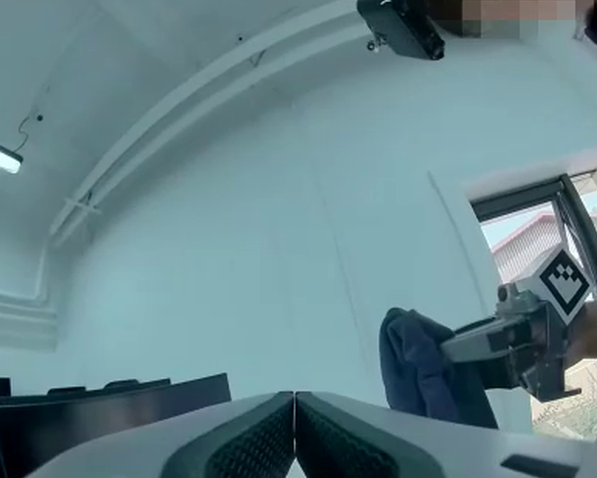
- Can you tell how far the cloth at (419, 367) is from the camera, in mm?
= 203
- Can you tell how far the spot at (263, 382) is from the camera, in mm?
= 931
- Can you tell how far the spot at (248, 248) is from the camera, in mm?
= 1239
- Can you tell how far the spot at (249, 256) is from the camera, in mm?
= 1216
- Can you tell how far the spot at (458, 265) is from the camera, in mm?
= 828
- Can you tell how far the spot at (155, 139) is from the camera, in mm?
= 1582
